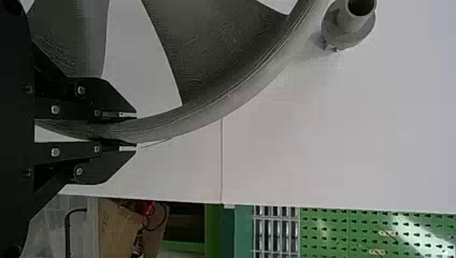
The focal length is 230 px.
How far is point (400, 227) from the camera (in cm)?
116.2
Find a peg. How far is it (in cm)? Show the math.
Location: (348, 25)
Edge pixels: (322, 25), (373, 25)
Size in the image = 373 - 322 = 51 px
Actual size: about 6.8 cm
Depth = focal length * actual size / size in the image = 230 * 6.8 / 51 = 30.7 cm
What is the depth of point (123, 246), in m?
0.79
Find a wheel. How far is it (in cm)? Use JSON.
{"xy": [215, 105], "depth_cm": 12.1}
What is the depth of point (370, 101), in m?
0.39
